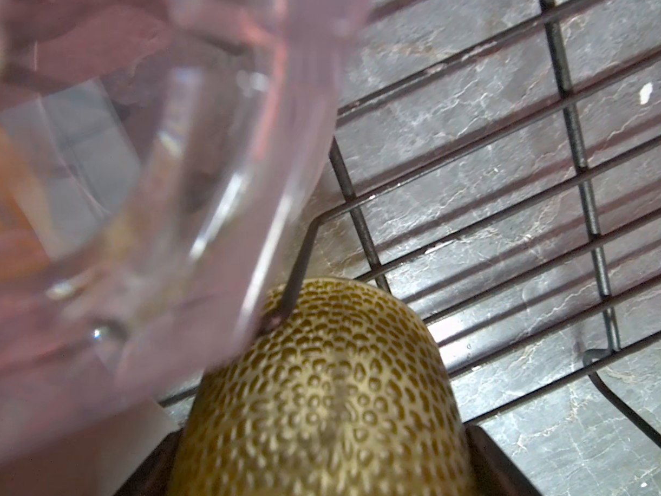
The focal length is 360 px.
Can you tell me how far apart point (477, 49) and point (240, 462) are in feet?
0.473

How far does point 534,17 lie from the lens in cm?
13.4

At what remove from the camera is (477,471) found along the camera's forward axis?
0.085 metres

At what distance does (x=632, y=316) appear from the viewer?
17.9 centimetres

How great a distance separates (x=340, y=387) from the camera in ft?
0.234

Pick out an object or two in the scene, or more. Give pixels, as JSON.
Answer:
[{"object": "dimpled amber-olive glass", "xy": [324, 424]}]

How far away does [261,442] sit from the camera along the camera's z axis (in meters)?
0.066

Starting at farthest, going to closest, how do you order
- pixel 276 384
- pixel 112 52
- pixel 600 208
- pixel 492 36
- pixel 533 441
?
pixel 533 441 > pixel 600 208 > pixel 492 36 > pixel 112 52 > pixel 276 384

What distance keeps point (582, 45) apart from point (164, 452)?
18.6 cm

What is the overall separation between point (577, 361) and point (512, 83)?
130 millimetres

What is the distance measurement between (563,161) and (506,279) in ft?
0.169

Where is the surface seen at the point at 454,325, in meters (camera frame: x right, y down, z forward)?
(0.056, 0.033, 0.168)

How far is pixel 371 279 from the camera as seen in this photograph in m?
0.156

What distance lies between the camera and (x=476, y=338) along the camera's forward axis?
172 mm

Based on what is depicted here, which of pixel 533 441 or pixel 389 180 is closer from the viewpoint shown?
pixel 389 180

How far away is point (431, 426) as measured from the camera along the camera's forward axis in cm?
7.3

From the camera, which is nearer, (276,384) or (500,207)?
(276,384)

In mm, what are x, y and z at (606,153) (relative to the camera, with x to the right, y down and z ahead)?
(114, -37, 153)
